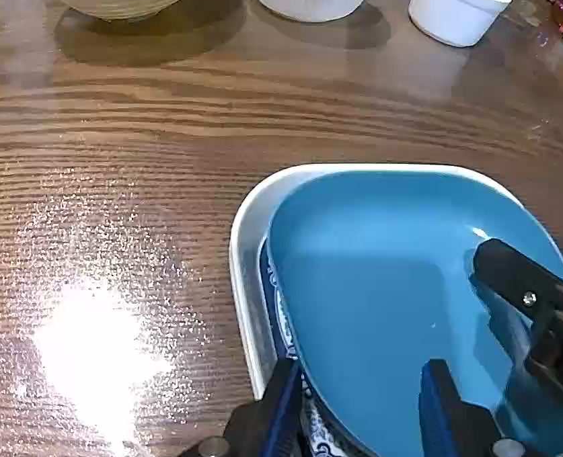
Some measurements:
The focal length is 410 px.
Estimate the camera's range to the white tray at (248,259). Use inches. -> About 5.5 inches
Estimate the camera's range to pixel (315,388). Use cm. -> About 11.6 centimetres
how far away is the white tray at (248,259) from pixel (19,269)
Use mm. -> About 103 millimetres
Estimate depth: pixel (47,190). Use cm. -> About 17.2 centimetres
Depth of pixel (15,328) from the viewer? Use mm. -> About 136 millimetres
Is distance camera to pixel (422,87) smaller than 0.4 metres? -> Yes
